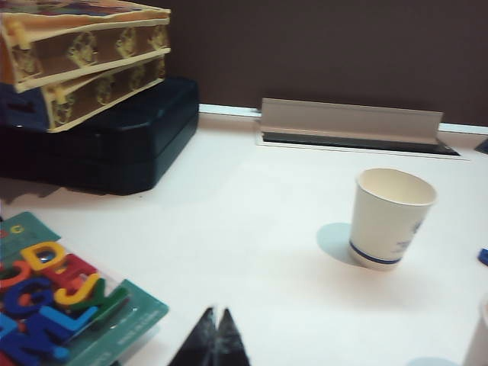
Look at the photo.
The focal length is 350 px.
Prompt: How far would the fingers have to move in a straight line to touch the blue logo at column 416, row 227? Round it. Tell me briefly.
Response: The distance from the fingertips to the blue logo at column 416, row 227 is 28 centimeters.

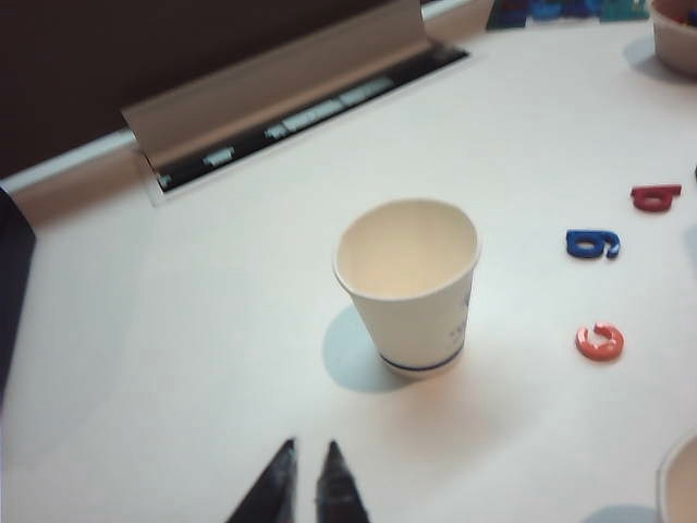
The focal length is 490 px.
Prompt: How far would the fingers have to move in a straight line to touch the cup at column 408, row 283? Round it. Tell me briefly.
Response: The distance from the fingertips to the cup at column 408, row 283 is 20 centimeters.

